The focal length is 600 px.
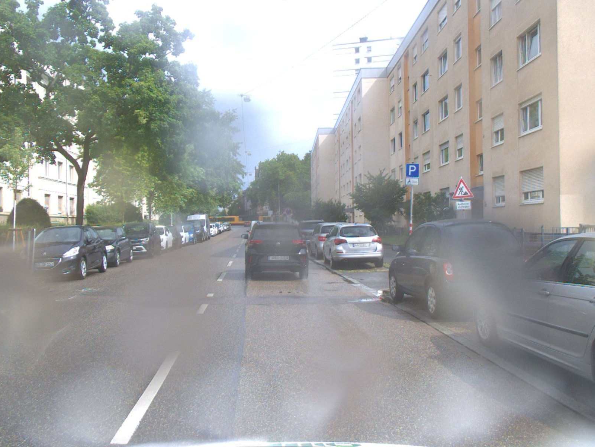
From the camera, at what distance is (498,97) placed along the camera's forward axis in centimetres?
2863

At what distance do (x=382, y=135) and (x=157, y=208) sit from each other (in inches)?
946

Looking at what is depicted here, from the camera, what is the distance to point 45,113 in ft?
96.4

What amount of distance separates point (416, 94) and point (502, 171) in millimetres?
20199

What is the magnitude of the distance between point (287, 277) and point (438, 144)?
998 inches

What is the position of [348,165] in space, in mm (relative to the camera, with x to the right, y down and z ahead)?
(6214, -6725, 73645)

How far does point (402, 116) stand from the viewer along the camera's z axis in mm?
52005

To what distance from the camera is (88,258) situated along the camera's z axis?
16.3m

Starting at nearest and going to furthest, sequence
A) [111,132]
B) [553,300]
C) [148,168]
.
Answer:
[553,300] → [111,132] → [148,168]

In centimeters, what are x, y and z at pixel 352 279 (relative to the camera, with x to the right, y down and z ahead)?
(150, 147, 1656)

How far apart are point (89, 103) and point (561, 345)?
30418 millimetres

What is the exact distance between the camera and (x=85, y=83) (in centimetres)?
2886

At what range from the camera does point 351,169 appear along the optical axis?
70.5 metres

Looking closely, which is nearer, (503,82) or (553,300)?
(553,300)

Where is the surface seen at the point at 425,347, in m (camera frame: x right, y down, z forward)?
(1.57, 1.45, 7.45)

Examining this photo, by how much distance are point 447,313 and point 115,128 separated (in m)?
21.8

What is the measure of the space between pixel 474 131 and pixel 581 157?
11.1 m

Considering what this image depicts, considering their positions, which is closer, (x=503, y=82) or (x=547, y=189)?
(x=547, y=189)

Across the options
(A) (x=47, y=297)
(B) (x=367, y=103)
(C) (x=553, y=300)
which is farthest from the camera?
(B) (x=367, y=103)

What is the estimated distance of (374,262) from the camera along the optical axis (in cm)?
2071

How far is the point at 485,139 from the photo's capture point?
1202 inches

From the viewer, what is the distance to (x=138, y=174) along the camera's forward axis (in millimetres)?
45328

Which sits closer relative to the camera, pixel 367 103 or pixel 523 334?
pixel 523 334
